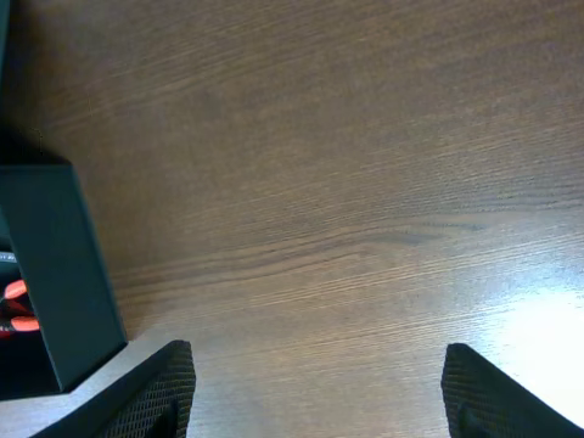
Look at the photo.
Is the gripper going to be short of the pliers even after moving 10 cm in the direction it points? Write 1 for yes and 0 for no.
1
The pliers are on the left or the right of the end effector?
Left.
